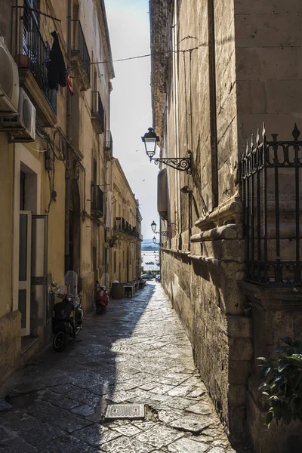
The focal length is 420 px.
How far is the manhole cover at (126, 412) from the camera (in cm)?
393.8
